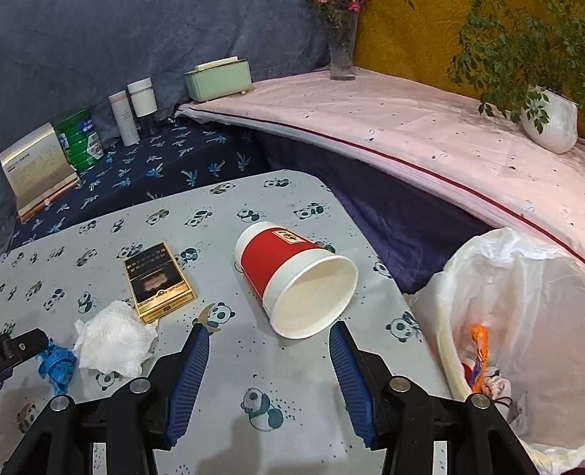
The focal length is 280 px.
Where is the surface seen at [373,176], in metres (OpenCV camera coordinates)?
(0.173, -0.131, 0.586)

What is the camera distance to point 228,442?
143mm

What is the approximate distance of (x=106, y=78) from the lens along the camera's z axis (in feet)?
2.17

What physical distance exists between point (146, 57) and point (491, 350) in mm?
1128

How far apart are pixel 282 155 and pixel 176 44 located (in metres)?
0.55

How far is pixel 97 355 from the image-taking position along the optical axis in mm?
180

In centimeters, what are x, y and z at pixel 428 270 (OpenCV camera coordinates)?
(31.9, 7.1, 61.5)

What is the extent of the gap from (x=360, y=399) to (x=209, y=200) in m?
0.35

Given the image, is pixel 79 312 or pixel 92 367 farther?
pixel 79 312

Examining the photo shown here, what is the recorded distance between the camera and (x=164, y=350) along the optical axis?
202 millimetres

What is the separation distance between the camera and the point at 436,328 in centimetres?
18.6

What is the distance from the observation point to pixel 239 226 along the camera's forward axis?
1.060 feet

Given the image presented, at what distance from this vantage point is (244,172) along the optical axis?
776 millimetres

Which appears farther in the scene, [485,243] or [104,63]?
[104,63]

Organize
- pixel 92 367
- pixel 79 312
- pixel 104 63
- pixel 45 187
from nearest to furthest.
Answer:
pixel 92 367
pixel 79 312
pixel 45 187
pixel 104 63

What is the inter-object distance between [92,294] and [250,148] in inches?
23.31

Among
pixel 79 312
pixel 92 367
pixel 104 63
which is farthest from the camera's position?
pixel 104 63

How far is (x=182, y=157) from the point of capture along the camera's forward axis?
629 mm

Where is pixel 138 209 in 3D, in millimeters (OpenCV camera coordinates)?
(-232, -46, 389)

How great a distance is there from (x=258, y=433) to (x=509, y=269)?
11.20 inches

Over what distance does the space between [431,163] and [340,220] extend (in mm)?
154

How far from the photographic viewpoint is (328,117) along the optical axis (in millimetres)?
475

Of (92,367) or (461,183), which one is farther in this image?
(461,183)
